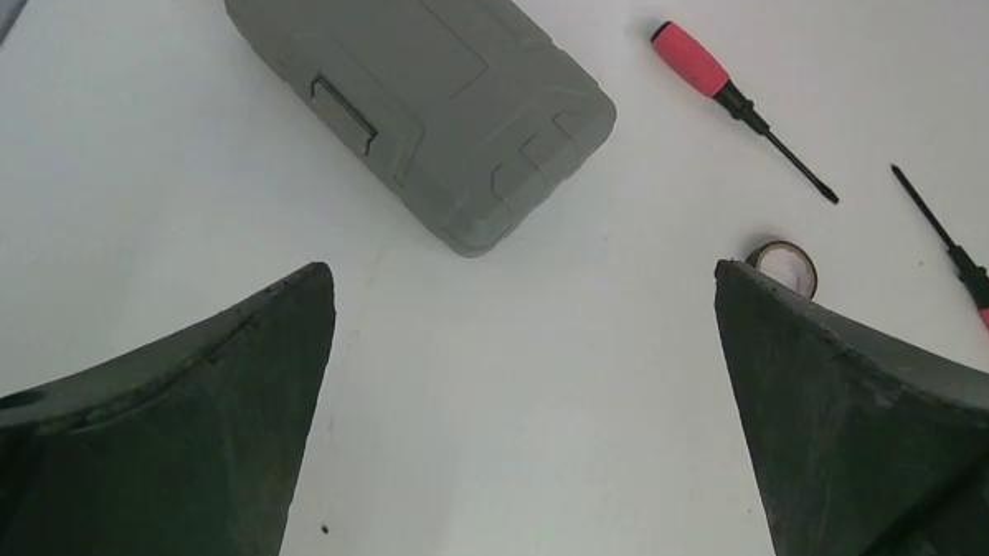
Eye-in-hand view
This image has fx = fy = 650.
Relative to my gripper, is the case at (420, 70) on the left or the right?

left

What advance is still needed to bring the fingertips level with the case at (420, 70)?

~18.3 cm

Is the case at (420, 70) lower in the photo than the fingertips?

no

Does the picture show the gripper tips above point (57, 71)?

no

